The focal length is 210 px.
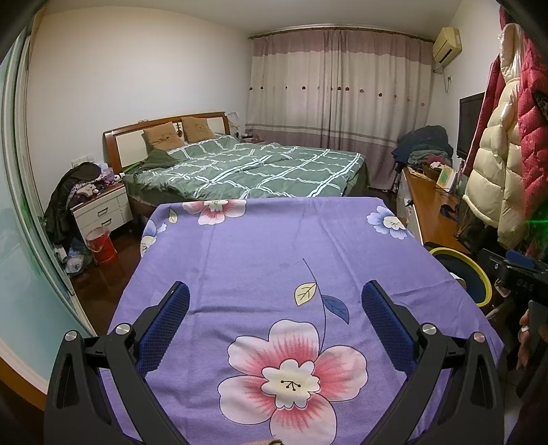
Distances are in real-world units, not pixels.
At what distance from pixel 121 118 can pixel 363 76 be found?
3.216 m

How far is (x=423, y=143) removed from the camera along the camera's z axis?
1.932 m

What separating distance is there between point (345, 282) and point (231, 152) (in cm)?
213.2

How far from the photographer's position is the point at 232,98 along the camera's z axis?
3.050 meters

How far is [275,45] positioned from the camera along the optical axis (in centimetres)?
268.2

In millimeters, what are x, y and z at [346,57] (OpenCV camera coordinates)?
(1093, -2484, 2328)

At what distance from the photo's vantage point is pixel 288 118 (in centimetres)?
319.4

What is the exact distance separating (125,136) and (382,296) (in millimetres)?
2512

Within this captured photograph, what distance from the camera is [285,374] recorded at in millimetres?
196

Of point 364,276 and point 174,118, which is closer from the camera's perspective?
point 364,276

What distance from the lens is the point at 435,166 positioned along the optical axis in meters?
1.643

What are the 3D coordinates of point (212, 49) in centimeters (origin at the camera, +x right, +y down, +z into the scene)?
(-92.4, -262.2, 230.8)

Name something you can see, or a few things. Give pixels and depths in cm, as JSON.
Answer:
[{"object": "green checked quilt", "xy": [251, 168], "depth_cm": 155.5}, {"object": "nightstand", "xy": [102, 209], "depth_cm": 144.6}, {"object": "purple flowered cloth", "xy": [261, 247], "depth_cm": 41.8}]

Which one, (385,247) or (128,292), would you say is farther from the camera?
(385,247)

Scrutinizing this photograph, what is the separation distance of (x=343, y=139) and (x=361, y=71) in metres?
1.156

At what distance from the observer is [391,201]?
2.590 metres

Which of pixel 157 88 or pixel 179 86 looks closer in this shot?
pixel 157 88

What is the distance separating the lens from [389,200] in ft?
8.612
